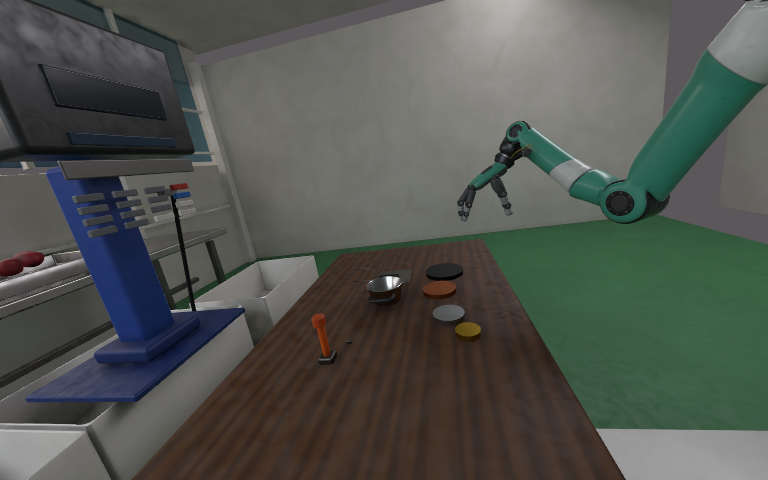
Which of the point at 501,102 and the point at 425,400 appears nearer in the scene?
the point at 425,400

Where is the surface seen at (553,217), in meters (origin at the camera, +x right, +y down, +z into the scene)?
(2.361, -0.313, 4.062)

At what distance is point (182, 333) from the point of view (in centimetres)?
102.4

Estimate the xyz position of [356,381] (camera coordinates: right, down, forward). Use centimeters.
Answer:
(-5.4, 28.0, 57.6)

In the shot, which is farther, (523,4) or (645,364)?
(523,4)

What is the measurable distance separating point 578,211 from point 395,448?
4.49 metres

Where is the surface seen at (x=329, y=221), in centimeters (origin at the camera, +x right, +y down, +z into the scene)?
(-86.0, -29.2, 460.4)

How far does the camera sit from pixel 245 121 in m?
4.37

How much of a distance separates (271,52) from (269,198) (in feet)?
6.72

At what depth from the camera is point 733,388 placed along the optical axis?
131.6 centimetres

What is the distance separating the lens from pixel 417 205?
431.4 centimetres

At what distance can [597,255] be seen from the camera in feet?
9.55

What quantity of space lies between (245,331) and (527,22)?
14.446ft

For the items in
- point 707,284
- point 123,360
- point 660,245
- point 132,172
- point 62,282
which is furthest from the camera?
point 660,245

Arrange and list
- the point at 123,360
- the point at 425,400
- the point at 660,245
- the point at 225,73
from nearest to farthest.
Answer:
1. the point at 425,400
2. the point at 123,360
3. the point at 660,245
4. the point at 225,73

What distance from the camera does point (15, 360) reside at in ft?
7.19

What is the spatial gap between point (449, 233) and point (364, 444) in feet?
13.32

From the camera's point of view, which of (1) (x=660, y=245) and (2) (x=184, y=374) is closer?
(2) (x=184, y=374)

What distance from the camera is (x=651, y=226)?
344.7 cm

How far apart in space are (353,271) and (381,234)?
334.5 cm

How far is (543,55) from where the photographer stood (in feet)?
11.69

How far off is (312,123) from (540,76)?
120.52 inches

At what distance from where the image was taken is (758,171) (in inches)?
127.05
